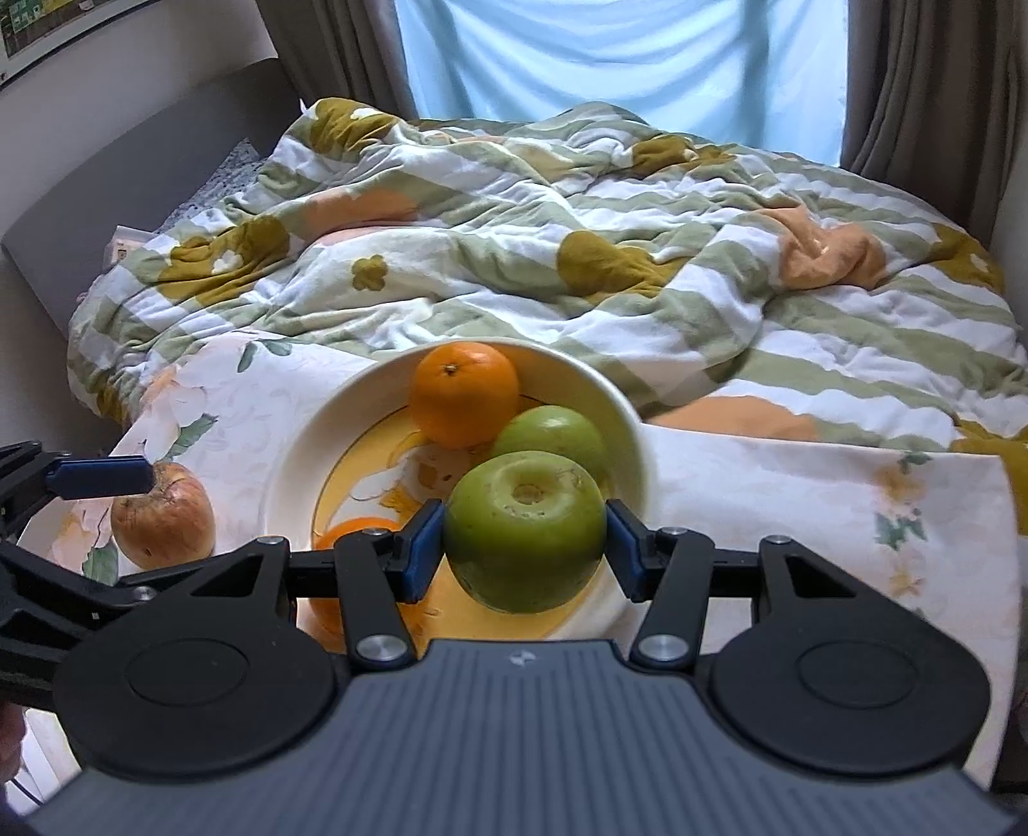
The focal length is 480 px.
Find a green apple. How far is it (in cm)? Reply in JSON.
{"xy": [526, 517], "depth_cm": 11.3}
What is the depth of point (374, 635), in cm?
6.1
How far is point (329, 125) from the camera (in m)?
0.925
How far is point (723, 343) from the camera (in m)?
0.502
